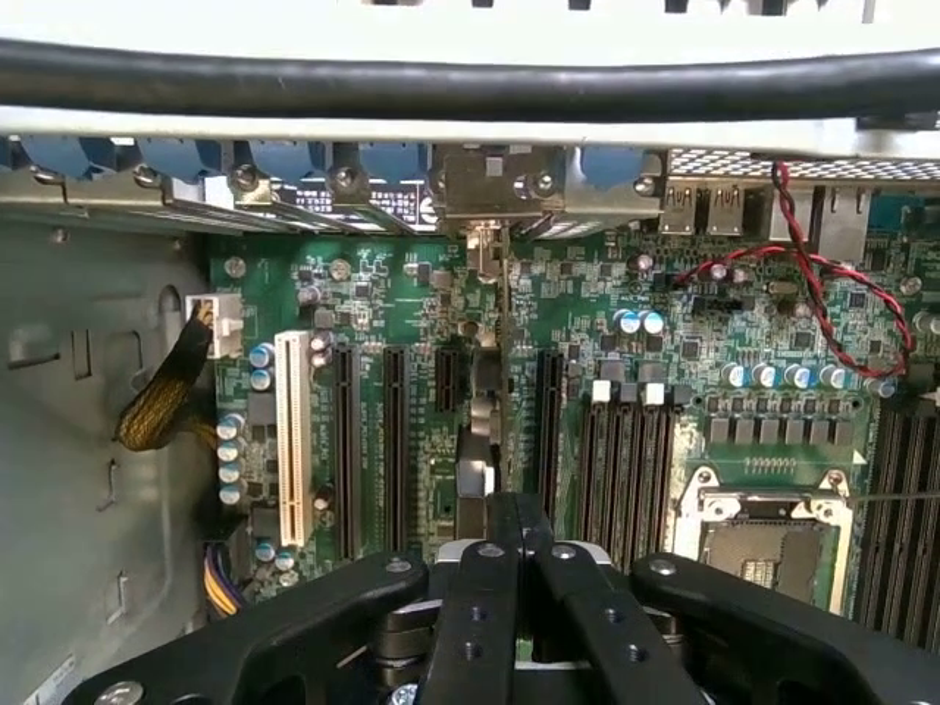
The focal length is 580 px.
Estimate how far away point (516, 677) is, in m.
0.081
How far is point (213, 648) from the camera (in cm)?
8.1
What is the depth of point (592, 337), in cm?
23.2
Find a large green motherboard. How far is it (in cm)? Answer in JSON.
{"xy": [400, 312], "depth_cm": 23.1}
